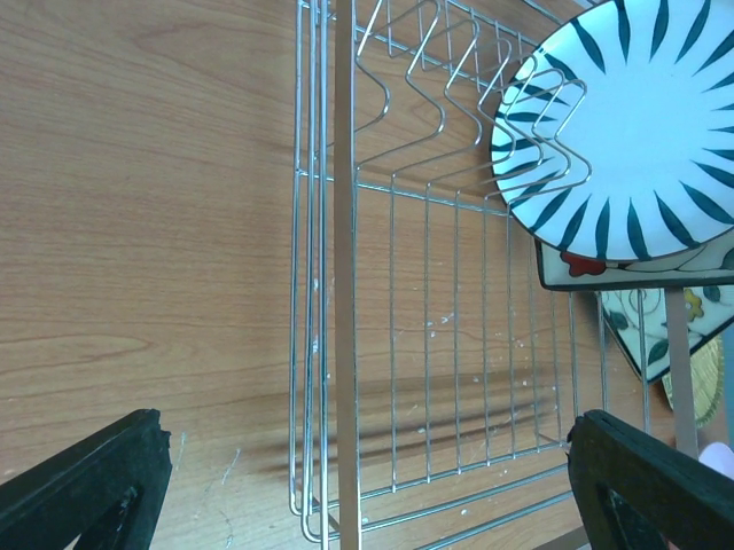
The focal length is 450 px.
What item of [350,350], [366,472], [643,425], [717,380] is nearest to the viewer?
[350,350]

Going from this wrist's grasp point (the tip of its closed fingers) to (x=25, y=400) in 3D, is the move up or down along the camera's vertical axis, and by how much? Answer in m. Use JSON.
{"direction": "down", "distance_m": 0.022}

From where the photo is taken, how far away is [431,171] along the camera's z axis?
1.181ft

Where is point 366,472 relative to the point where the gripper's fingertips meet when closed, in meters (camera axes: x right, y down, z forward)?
(0.001, 0.098, 0.207)

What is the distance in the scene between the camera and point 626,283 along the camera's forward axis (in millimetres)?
339

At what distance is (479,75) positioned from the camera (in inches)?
15.52

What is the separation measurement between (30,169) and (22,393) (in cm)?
10.6

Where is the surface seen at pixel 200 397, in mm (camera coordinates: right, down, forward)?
(-90, 67, 246)

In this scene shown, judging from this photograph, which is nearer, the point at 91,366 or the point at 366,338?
the point at 91,366

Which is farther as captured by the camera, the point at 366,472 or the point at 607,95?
the point at 607,95

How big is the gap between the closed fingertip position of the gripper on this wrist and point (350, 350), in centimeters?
8.1

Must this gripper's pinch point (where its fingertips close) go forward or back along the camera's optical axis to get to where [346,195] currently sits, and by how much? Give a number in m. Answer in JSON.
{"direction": "forward", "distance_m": 0.088}

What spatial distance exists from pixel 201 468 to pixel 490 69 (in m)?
0.395

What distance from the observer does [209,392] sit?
0.818ft

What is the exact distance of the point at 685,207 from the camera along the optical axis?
30.3 cm

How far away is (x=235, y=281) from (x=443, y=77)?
25.0 centimetres

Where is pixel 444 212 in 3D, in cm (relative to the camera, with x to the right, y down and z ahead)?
(6.6, -5.2, 36.4)

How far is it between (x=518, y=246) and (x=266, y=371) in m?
0.262

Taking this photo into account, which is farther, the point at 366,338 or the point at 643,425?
the point at 643,425

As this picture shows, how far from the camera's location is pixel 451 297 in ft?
1.182

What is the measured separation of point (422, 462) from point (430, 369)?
0.068 meters

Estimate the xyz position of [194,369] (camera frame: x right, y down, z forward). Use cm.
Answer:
(-9.3, 5.1, 24.6)

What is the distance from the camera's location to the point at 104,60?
234 millimetres

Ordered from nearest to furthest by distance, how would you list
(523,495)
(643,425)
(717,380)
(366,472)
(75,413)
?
(75,413), (366,472), (523,495), (643,425), (717,380)

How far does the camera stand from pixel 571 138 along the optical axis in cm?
35.4

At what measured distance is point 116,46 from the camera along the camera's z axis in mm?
238

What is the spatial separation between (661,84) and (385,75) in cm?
20.1
